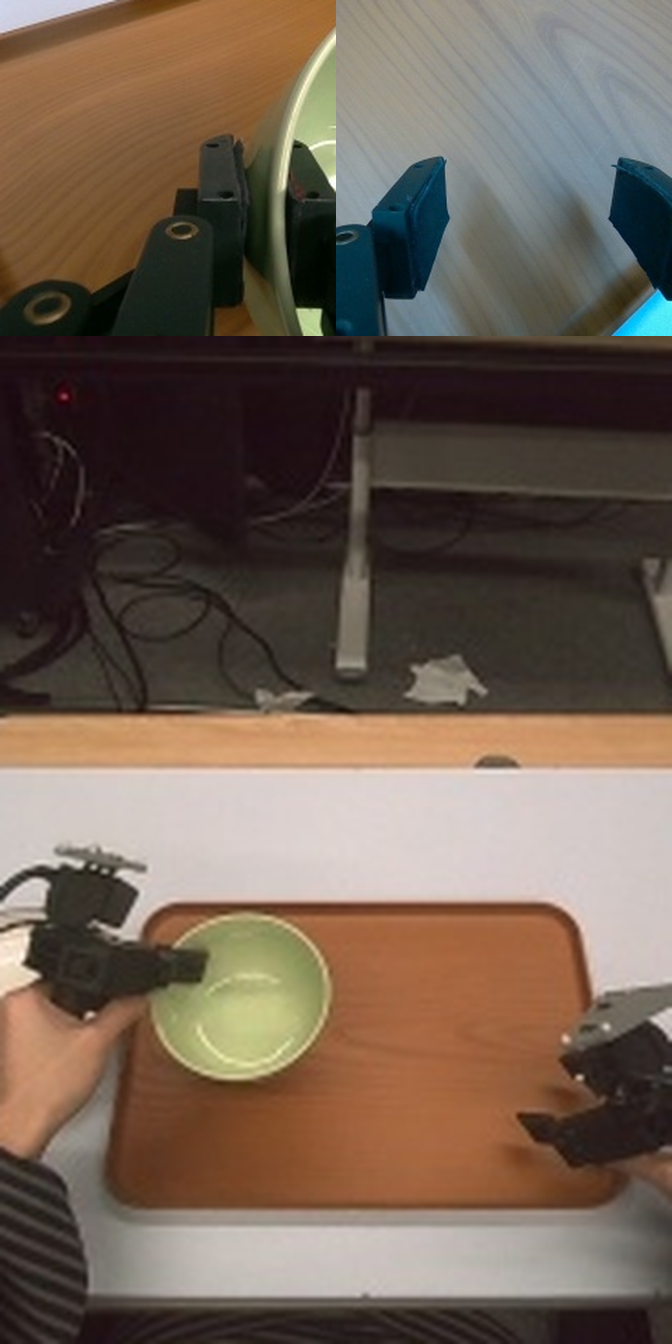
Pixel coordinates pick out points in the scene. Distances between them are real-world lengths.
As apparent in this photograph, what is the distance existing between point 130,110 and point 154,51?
1.48 inches

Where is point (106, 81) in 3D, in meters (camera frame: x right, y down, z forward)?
(-0.030, -0.043, 0.200)

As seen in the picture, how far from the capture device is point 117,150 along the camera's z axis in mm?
191

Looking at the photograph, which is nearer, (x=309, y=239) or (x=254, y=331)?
(x=309, y=239)

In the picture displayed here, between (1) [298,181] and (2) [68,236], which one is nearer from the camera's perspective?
(1) [298,181]

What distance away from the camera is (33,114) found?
0.615ft

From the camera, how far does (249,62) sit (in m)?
0.224

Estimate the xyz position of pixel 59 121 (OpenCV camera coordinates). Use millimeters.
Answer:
(-50, -22, 189)

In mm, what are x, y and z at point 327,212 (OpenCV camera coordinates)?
(30, 8, 72)

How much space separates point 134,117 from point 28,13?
0.074m

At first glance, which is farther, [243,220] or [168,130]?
[168,130]

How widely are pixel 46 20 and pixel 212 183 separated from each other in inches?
5.79

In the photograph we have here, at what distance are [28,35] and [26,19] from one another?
0.016m

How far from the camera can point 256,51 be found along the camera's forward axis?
228 mm

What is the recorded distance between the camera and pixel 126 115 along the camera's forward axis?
19.7cm

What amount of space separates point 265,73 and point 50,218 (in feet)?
0.458

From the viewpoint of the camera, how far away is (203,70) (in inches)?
8.49

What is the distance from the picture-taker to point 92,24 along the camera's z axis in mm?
204

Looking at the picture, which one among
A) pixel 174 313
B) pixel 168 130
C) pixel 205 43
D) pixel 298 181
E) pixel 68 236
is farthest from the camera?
pixel 205 43

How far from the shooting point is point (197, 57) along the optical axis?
0.217 metres

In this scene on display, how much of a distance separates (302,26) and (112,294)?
0.228 m

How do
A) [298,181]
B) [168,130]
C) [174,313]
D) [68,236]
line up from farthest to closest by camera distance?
[168,130] > [68,236] > [298,181] > [174,313]

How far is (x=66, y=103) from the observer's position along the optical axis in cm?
19.2
